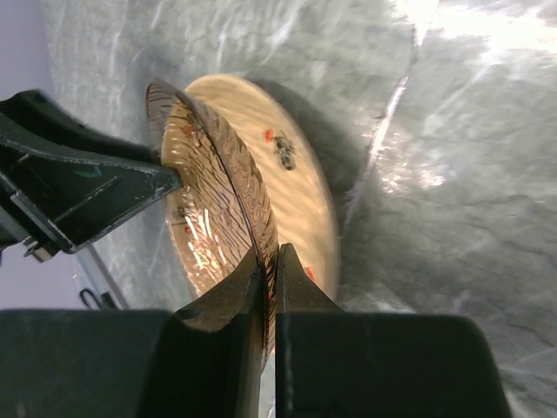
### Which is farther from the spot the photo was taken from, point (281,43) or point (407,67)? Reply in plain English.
Point (281,43) is farther.

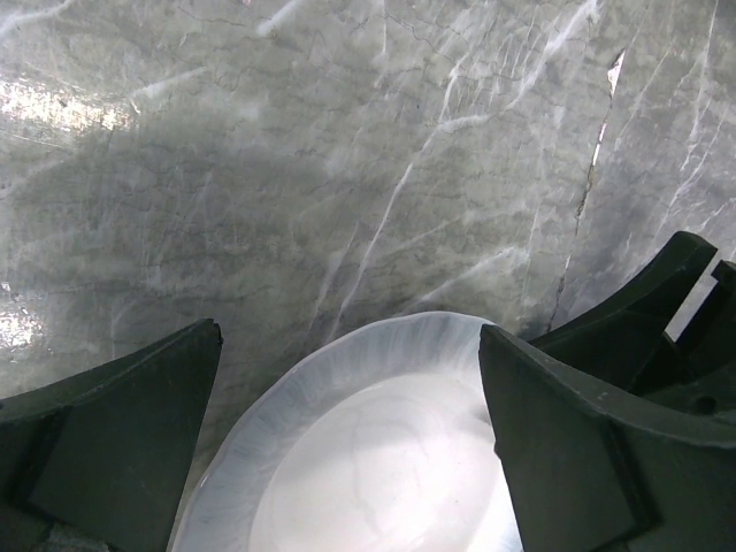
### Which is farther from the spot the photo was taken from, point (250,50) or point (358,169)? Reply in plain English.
Point (358,169) is farther.

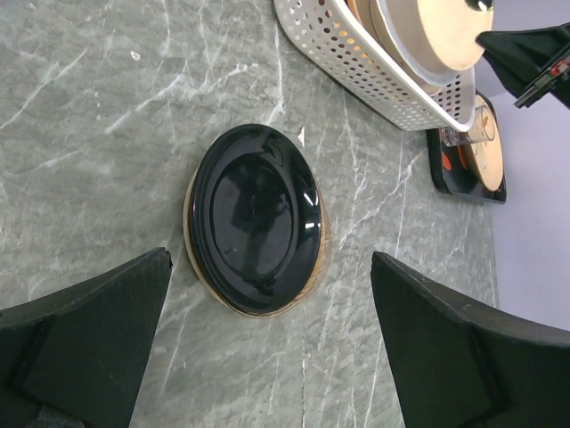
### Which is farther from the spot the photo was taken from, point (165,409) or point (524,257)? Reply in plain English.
Point (524,257) is farther.

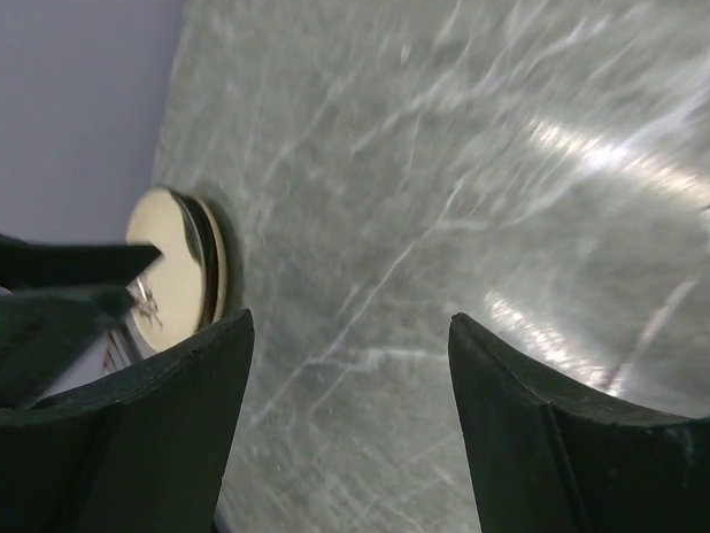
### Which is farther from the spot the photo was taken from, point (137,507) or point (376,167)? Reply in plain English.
Point (376,167) is farther.

